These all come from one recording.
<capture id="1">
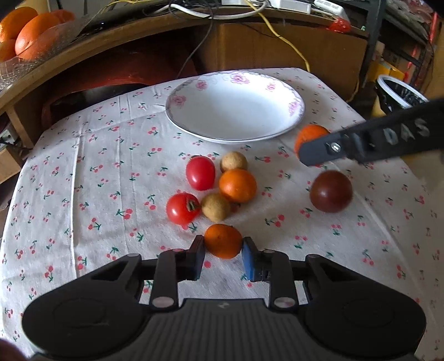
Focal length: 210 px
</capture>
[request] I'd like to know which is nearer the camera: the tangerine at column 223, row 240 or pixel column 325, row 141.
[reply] Pixel column 325, row 141
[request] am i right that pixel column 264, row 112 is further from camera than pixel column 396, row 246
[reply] Yes
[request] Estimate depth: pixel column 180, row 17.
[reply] Approx. 23.0 cm
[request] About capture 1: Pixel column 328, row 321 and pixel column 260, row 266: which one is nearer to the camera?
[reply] Pixel column 328, row 321
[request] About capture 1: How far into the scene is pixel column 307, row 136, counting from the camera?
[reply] Approx. 14.6 cm
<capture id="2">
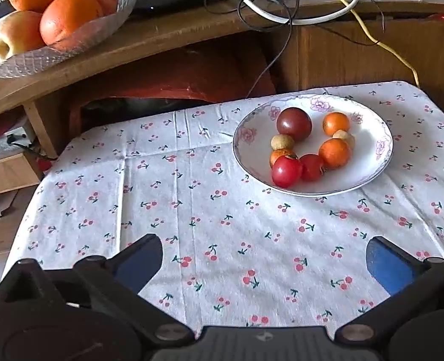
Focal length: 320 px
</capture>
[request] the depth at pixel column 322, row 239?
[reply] Approx. 28.5 cm
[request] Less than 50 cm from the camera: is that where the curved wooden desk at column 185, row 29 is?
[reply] Yes
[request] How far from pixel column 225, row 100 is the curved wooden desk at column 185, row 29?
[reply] Approx. 14.3 cm
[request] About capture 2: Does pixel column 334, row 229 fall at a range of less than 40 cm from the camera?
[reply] Yes
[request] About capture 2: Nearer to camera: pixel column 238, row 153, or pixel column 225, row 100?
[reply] Pixel column 238, row 153
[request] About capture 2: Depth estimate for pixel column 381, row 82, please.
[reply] Approx. 44.0 cm
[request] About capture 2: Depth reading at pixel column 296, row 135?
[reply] Approx. 36.4 cm
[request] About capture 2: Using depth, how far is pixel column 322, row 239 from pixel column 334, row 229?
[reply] Approx. 1.7 cm
